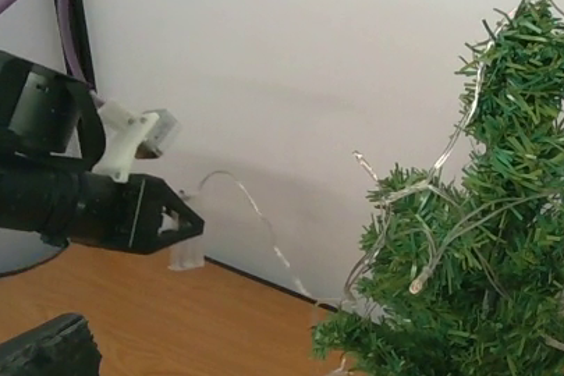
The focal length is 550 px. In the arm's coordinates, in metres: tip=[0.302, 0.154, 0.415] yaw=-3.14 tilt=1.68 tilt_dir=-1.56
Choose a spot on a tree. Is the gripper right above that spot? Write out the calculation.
Tree: pixel (497, 275)
Going straight down, the gripper lands: below the image
Offset right in the image ≈ 0.083 m
Offset up in the image ≈ 0.193 m
Image right, in the arm's axes = (cos(yaw), sin(yaw)) = (cos(-3.14), sin(-3.14)) = (-1.000, -0.002)
Image up, in the arm's axes = (-sin(yaw), cos(yaw)) = (0.002, -1.000)
Move = offset right × image right + offset up × image up = 0.083 × (-1.000, -0.002) + 0.193 × (0.002, -1.000) = (-0.083, -0.193) m
Goal = tip + move = (0.302, 0.154) + (-0.083, -0.193) = (0.219, -0.039) m
Distance to move = √((-0.083)² + (-0.193)²) = 0.210 m
Lined up (within 0.02 m)? 0.210 ≥ 0.02, so no
